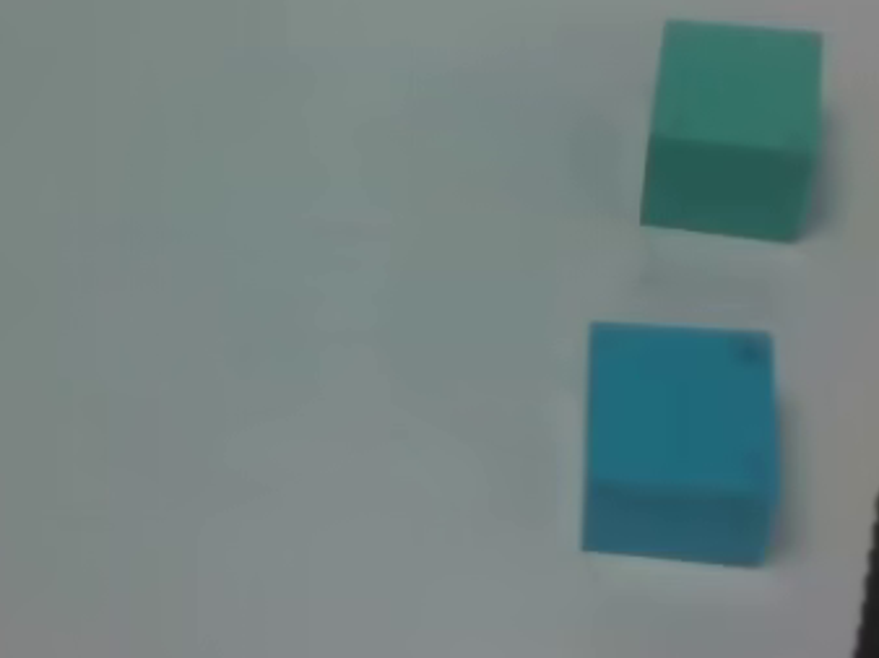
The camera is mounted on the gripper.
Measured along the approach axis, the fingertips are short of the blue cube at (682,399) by 20 cm.
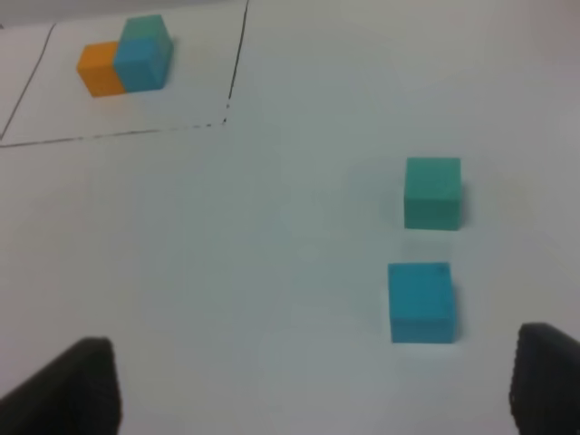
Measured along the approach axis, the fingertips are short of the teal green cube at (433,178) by 28 cm.
